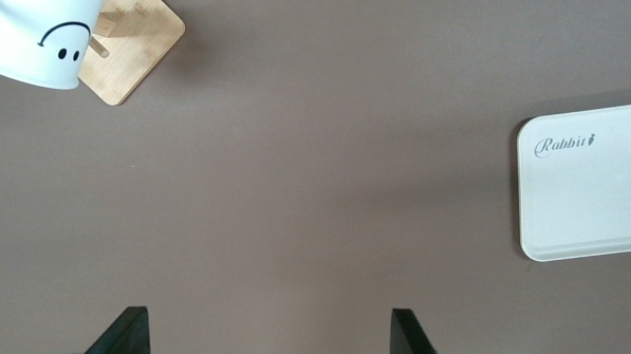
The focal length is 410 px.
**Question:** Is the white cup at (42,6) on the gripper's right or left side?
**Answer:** left

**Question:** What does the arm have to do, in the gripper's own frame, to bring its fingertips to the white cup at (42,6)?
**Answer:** 0.179 m left / 0.175 m up / 0.154 m forward.

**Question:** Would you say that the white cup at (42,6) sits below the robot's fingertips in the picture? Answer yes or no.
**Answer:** No.

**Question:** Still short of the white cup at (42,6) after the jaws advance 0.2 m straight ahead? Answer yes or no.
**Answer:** No.

